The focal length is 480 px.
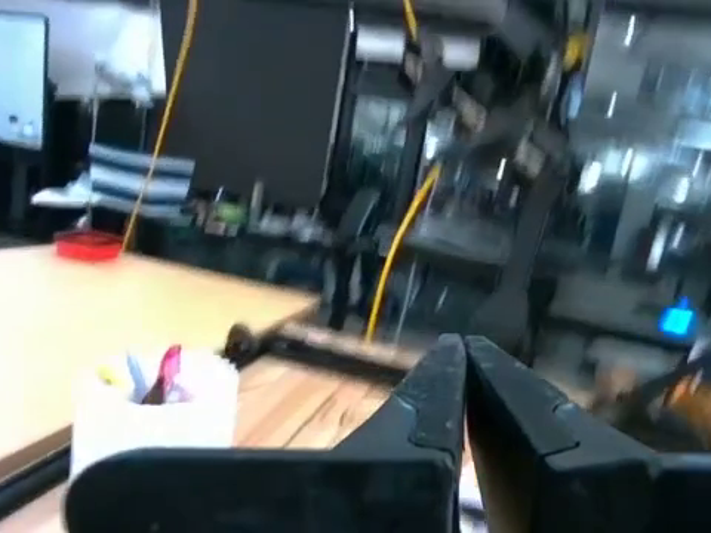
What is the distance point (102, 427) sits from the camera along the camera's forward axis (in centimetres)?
36.0

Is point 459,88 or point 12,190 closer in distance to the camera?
point 459,88

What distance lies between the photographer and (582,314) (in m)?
0.959

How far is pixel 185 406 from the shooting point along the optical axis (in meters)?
0.367

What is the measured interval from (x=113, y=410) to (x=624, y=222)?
2896 mm

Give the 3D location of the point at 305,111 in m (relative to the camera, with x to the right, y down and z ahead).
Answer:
(-0.259, -0.832, 2.628)

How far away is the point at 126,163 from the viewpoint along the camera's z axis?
234.0cm

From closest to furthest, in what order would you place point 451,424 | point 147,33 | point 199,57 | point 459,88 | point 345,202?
point 451,424 < point 459,88 < point 199,57 < point 345,202 < point 147,33

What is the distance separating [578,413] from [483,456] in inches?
0.97

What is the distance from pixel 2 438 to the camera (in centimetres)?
50.4

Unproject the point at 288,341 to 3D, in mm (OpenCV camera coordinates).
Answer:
(-112, 127, 828)

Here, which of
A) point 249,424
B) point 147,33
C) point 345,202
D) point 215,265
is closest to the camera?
point 249,424

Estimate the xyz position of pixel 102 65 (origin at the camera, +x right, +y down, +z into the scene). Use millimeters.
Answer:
(-1854, -1485, 3755)

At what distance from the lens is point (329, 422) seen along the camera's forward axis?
0.610 m

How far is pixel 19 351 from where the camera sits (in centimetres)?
70.0

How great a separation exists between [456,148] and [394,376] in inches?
16.74

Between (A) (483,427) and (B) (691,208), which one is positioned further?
(B) (691,208)

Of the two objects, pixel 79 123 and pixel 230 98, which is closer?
pixel 230 98

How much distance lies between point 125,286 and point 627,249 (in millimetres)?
2609

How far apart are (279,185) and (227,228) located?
563 mm

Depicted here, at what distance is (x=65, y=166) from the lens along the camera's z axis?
3.897 metres

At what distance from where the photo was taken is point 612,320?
3.075 feet

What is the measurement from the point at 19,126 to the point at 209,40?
6.811ft
